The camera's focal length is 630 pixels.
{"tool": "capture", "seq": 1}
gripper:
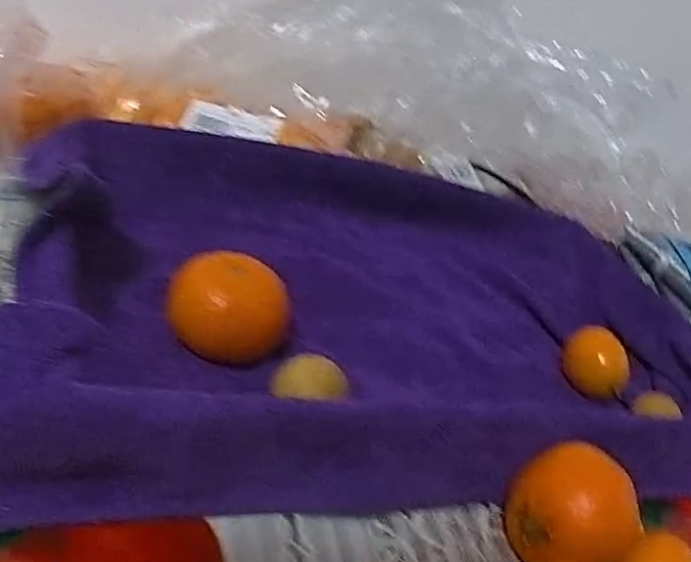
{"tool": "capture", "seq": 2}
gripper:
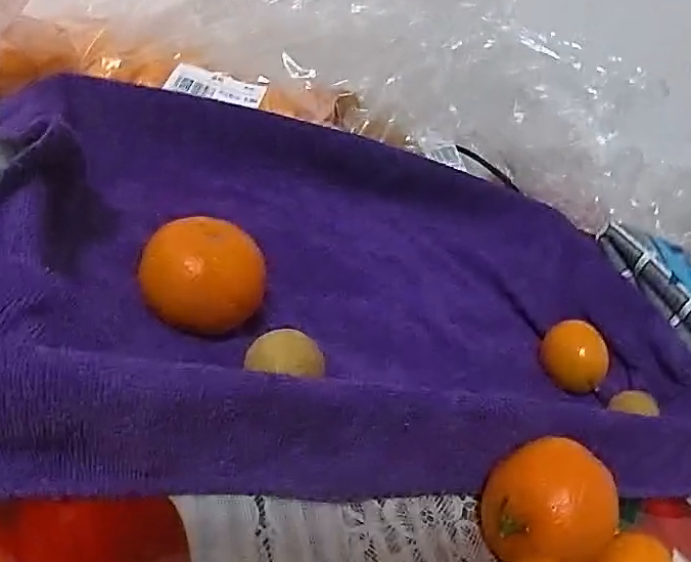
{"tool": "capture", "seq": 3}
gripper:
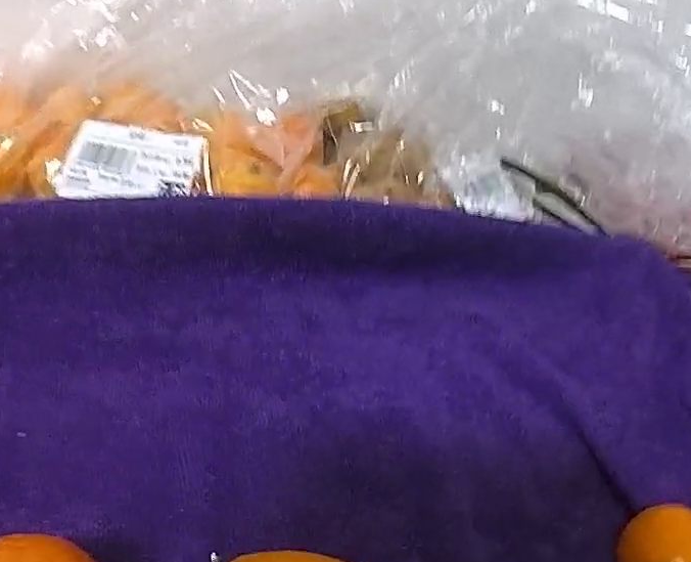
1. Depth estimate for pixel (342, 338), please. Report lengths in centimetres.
22.2
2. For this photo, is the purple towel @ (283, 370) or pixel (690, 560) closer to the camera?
pixel (690, 560)
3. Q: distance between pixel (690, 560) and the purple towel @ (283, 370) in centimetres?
14.1
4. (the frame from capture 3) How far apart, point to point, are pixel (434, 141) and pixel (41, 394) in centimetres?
20.6
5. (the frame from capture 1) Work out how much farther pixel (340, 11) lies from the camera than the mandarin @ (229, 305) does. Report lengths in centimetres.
24.3
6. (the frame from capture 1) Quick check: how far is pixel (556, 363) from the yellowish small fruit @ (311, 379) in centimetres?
16.0
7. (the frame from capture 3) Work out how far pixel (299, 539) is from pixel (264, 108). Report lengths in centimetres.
19.4
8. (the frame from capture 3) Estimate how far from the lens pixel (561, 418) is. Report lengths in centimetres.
21.7
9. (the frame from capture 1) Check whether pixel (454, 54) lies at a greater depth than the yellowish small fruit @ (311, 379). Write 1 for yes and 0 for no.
1
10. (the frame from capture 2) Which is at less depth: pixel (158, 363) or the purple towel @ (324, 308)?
pixel (158, 363)
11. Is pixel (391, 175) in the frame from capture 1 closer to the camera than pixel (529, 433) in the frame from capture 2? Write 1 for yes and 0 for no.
0
